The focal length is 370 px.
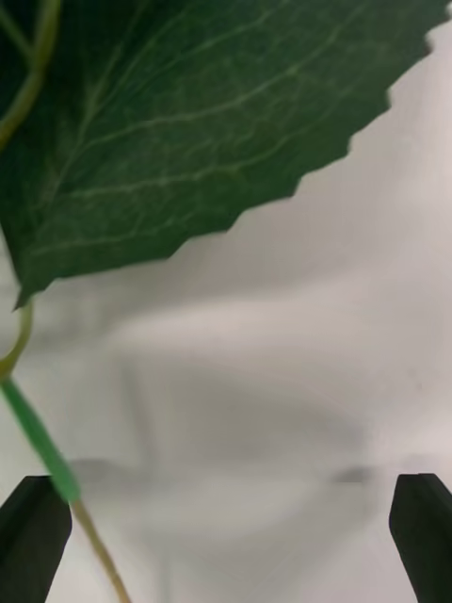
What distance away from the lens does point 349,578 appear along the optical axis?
0.122m

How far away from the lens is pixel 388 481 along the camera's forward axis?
0.111 m

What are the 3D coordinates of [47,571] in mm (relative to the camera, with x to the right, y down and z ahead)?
(-41, 64, 87)

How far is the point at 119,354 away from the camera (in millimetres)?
98

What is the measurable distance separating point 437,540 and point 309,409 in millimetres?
39

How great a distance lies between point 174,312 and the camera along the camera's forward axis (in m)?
0.095

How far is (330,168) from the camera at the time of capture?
0.278 feet

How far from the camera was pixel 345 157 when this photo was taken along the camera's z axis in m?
0.084

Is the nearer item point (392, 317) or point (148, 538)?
point (392, 317)

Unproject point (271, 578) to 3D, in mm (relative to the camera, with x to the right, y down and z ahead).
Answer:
(17, 92, 121)

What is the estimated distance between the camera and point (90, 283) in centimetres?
9.3

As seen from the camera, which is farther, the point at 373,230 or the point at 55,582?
the point at 55,582

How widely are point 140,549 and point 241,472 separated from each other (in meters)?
0.044

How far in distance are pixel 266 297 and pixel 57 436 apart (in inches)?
2.82

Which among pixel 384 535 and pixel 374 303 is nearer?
pixel 374 303

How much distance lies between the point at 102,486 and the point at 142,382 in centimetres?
3.8

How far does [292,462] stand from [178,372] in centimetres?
4.4

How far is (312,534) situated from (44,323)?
0.103 metres

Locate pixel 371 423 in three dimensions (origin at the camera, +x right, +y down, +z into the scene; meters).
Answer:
(0.043, 0.034, 0.105)

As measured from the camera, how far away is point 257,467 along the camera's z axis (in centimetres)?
10.9

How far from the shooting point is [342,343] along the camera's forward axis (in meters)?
0.098
